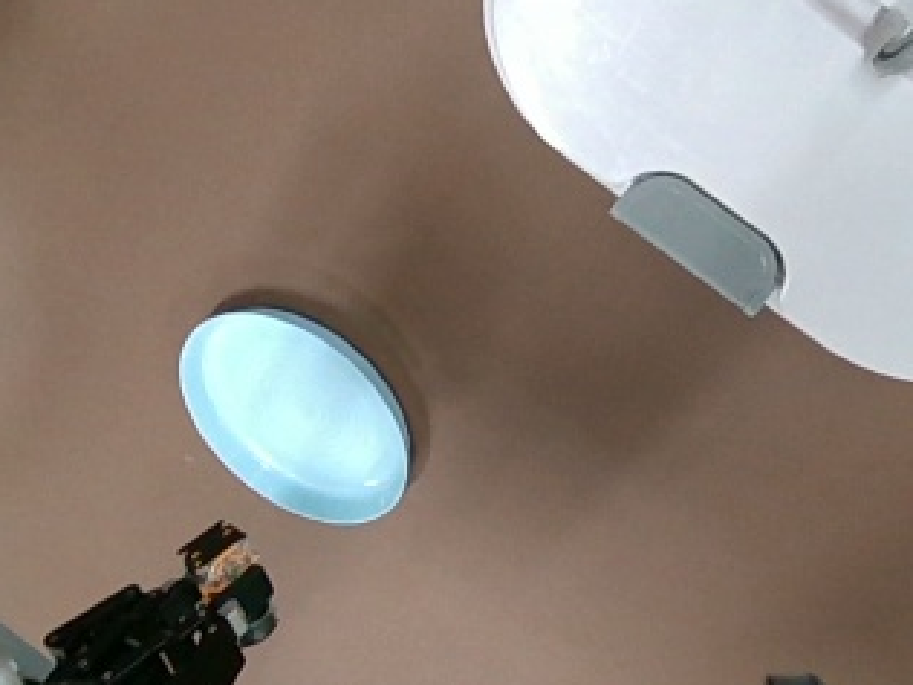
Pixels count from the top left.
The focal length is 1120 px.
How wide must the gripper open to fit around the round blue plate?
0.178m
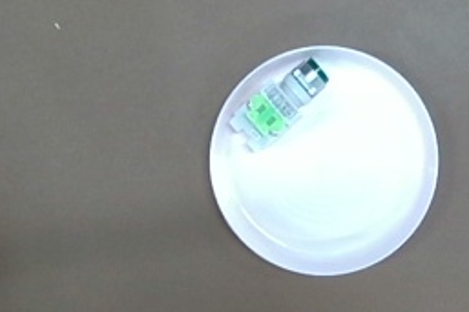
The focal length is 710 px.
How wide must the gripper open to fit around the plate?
0.184m
